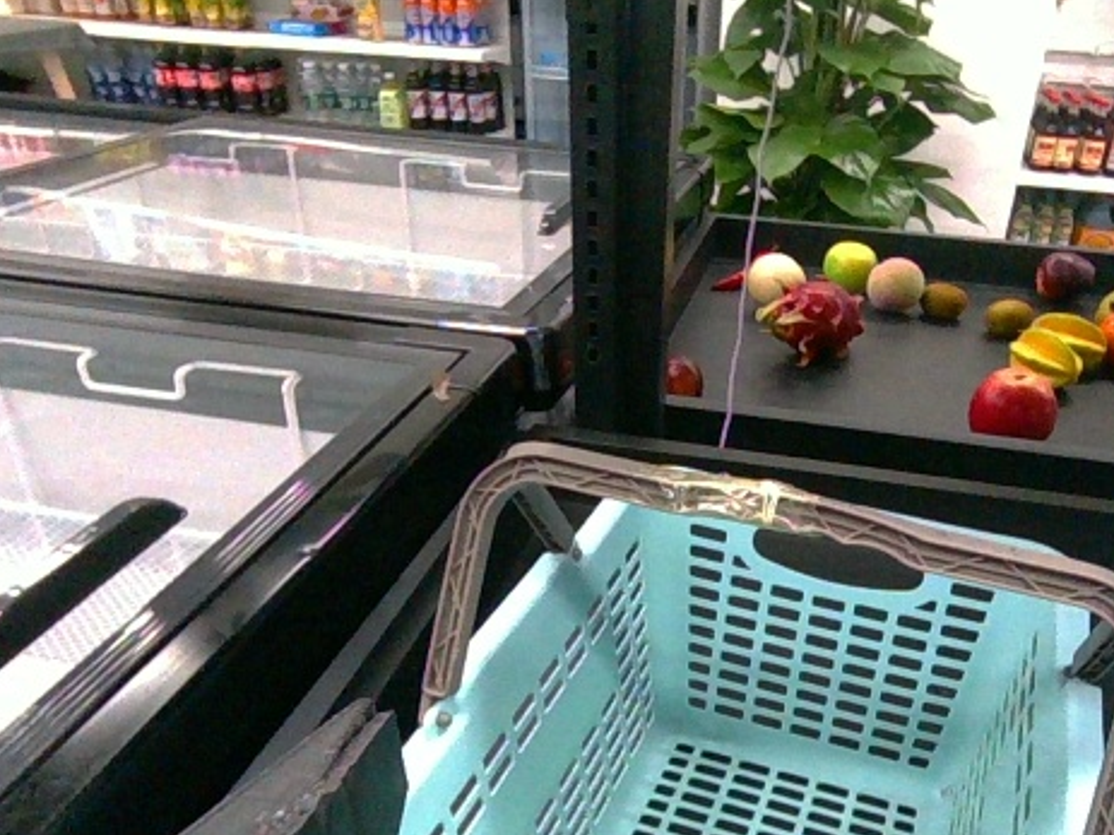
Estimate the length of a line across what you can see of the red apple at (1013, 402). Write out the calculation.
Physical span ~ 9.4 cm
Endpoints: (974, 398), (1058, 407)
Apparent span = sqrt((1058 - 974)**2 + (407 - 398)**2) = 84 px
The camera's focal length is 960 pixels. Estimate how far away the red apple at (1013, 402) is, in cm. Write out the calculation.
Distance = focal length * physical span / apparent span = 960 * 9.4 / 84 = 107.4 cm
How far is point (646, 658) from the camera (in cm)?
67.6
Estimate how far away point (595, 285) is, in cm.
88.1
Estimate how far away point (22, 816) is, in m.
0.42
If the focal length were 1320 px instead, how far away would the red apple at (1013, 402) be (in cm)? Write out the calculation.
Distance = focal length * physical span / apparent span = 1320 * 9.4 / 84 = 147.7 cm
